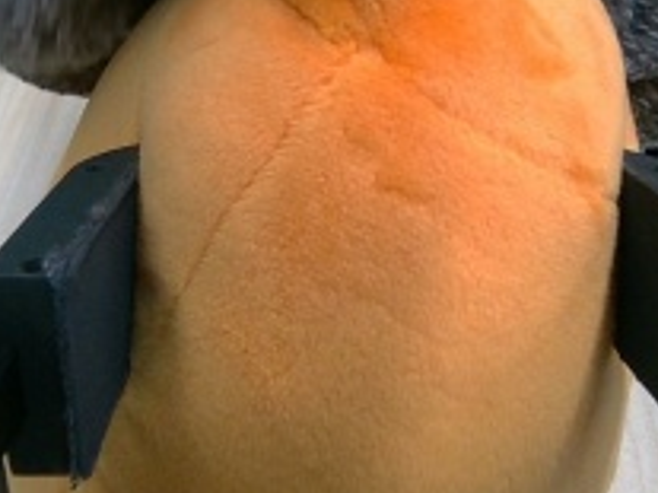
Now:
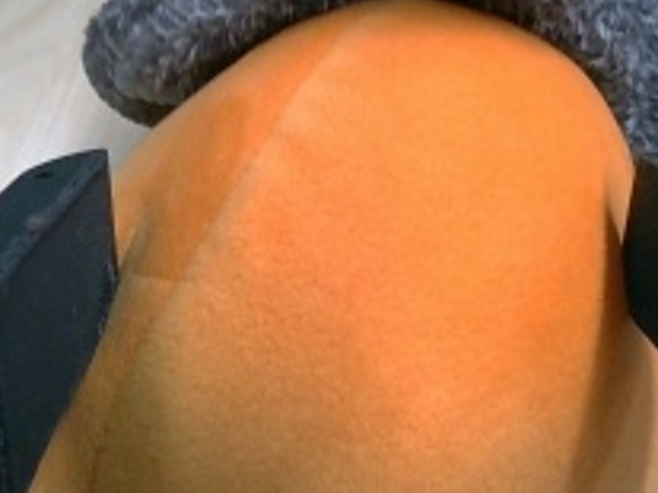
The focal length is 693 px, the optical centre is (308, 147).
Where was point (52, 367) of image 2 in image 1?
on the gripper
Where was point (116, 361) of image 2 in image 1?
out of view
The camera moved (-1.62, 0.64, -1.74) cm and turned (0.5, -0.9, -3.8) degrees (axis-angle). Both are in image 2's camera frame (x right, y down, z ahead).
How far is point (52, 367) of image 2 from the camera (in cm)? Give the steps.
Same point in image 1: it moves with the camera, so can't triangulate
Depth ≈ 7.7 cm
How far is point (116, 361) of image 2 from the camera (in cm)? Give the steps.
Same point in image 1: out of view, so can't triangulate
Depth ≈ 8.6 cm
